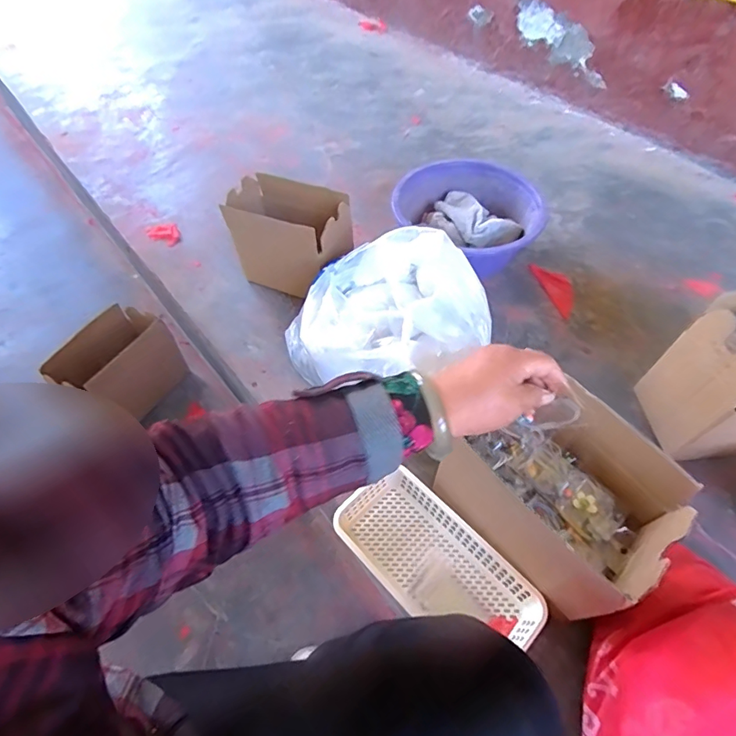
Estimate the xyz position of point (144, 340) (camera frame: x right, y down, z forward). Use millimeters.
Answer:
(-430, -53, 879)

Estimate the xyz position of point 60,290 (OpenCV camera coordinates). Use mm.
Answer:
(-812, -205, 1199)

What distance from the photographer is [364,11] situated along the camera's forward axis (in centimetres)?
161.5

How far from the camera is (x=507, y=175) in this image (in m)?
0.947

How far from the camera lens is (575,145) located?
1.217 meters

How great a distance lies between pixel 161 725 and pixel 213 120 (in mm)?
1381

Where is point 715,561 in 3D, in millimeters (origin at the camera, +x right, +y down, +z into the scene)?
(463, 258, 628)

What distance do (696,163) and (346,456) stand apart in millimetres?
1287

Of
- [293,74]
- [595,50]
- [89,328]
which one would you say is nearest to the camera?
[89,328]

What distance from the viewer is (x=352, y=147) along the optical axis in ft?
3.975

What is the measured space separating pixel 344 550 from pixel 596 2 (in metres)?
1.383

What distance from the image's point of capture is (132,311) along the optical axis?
0.923 m

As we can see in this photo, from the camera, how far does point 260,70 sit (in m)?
1.472

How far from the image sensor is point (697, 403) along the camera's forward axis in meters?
0.643

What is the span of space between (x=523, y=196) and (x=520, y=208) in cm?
2.5

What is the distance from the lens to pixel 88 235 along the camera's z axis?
1352 mm

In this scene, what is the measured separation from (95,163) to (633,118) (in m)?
1.442

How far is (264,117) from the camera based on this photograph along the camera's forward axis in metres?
1.301

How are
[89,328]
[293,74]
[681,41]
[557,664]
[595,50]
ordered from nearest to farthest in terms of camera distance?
[557,664] < [89,328] < [681,41] < [595,50] < [293,74]

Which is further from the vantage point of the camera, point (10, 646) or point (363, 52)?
point (363, 52)

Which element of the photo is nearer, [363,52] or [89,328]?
[89,328]

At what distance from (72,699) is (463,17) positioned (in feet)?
5.799

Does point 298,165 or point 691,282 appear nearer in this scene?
point 691,282
